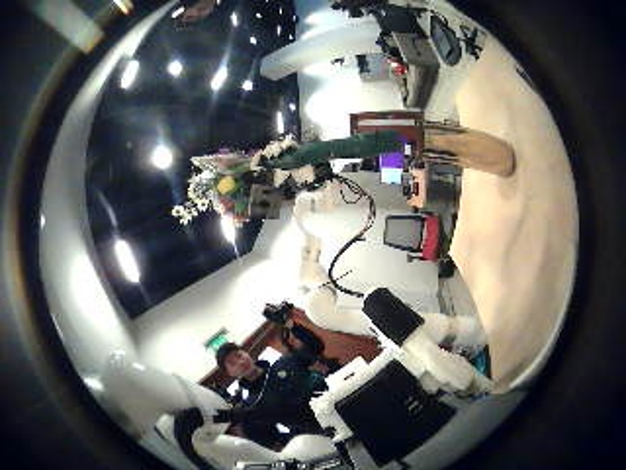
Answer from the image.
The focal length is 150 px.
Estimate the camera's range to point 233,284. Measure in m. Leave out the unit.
2.54
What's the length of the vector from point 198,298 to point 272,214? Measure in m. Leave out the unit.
2.90
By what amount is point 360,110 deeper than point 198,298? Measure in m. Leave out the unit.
0.67
